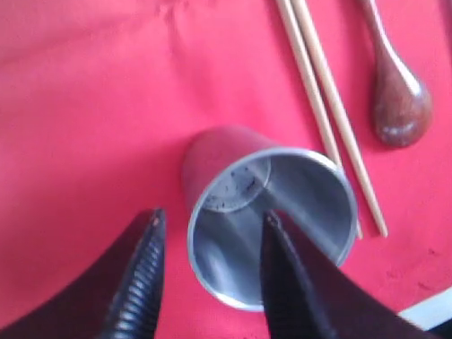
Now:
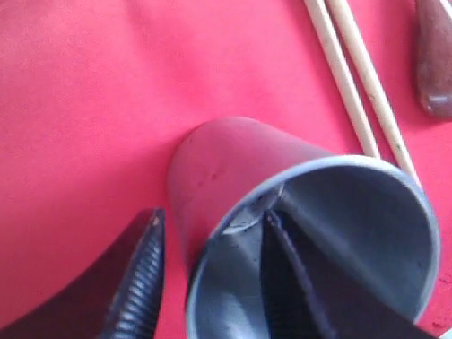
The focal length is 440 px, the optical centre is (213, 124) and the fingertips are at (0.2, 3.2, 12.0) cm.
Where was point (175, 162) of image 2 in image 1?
[189, 153]
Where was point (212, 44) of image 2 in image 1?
[225, 74]
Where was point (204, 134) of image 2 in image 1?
[212, 134]
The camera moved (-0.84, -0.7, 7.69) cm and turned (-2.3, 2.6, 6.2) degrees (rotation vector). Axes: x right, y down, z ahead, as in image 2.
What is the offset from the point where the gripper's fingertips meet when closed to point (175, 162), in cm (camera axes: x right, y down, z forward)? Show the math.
In image 1: (189, 153)
Lens distortion: small
Corrected for the turn = (189, 153) rotated by (2.3, -2.6, -6.2) degrees = (171, 139)
Shift in y = 139 - 162 = -23 px
Pixels from centre = 139 - 124 = 15 px
Depth = (focal length * move down - pixels from centre * move ahead) / shift = (440 * (-0.7) - 15 * 7.69) / (-23) = (-308 - 115.35) / (-23) = -423.35 / (-23) = 18.4 cm
Right of the camera = (x - centre x) * depth / focal length = (175 - 213) * 18.4 / 440 = -1.6 cm
Down from the camera = (y - centre y) * depth / focal length = (162 - 124) * 18.4 / 440 = 1.6 cm
Offset = (right, down, depth) - fingertips = (-1.6, 1.6, 18.4) - (0.2, 3.2, 12.0) = (-1.8, -1.6, 6.4) cm
Between the fingers? no
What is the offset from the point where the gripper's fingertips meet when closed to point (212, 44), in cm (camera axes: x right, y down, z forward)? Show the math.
In image 1: (225, 74)
Lens distortion: small, but there's too little parallax to triangulate reliably
Estimated depth: about 17.8 cm
Right of the camera = (x - centre x) * depth / focal length = (212 - 213) * 17.8 / 440 = 0.0 cm
Down from the camera = (y - centre y) * depth / focal length = (44 - 124) * 17.8 / 440 = -3.2 cm
Offset = (right, down, depth) - fingertips = (0.0, -3.2, 17.8) - (0.2, 3.2, 12.0) = (-0.2, -6.4, 5.8) cm
Between the fingers? no
